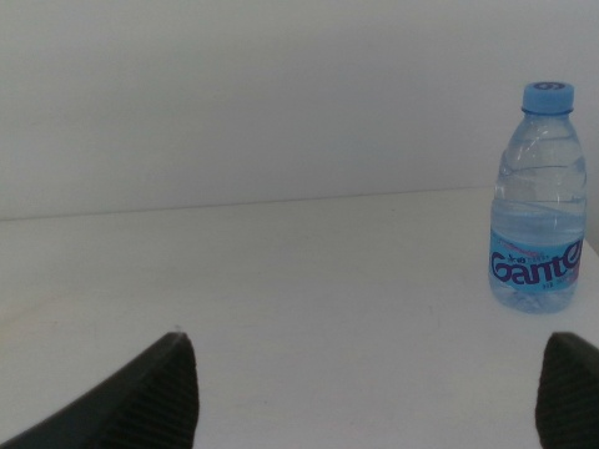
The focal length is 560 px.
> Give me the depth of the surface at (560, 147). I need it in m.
0.36
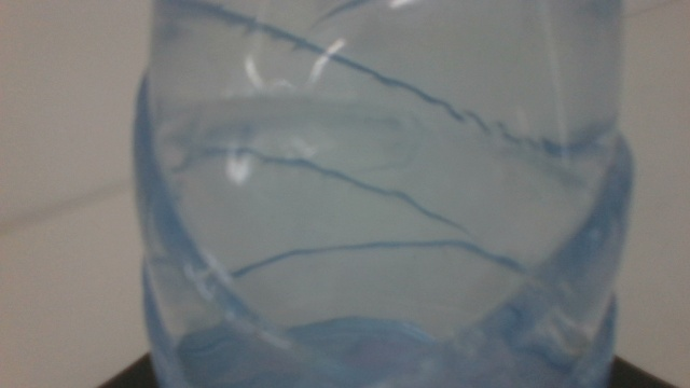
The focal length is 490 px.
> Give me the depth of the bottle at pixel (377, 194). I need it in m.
0.27
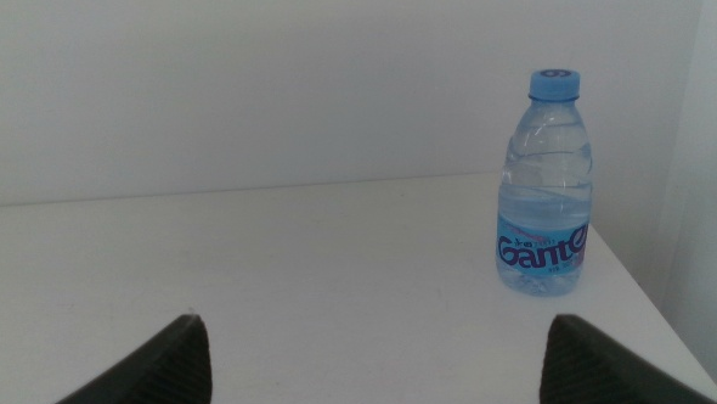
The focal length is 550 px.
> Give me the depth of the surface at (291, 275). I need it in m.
0.46
